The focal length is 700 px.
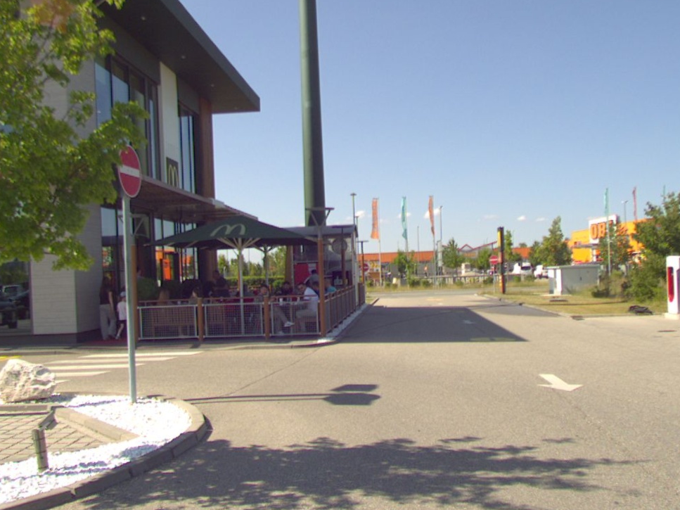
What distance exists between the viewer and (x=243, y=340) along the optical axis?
1686 cm

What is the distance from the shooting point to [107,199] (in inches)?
222

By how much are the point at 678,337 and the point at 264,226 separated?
32.5 feet

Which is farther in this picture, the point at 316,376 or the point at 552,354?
the point at 552,354

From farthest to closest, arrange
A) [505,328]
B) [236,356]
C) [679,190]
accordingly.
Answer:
[679,190], [505,328], [236,356]

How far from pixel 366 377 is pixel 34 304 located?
403 inches

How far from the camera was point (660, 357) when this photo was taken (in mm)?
12436

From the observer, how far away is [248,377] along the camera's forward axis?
34.8 ft

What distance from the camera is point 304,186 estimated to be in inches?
1266

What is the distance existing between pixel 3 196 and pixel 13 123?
562 mm

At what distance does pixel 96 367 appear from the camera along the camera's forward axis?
1298 cm

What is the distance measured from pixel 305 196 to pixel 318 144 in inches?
94.4

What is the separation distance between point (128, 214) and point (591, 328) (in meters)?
14.7

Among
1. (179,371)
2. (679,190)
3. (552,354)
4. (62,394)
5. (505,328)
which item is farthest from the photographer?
(679,190)

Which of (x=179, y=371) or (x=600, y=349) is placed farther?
(x=600, y=349)

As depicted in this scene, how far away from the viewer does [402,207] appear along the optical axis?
76.5 m

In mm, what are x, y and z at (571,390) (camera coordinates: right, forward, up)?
(2838, 8685, -1628)

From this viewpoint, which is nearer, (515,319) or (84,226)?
(84,226)

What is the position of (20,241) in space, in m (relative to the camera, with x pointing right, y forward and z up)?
(-2.28, 4.94, 0.09)

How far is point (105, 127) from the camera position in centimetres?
529

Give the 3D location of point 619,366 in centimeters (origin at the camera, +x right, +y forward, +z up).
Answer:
(433, 1099, -169)

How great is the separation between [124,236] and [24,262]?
2986mm

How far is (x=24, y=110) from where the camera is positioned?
5.48 m
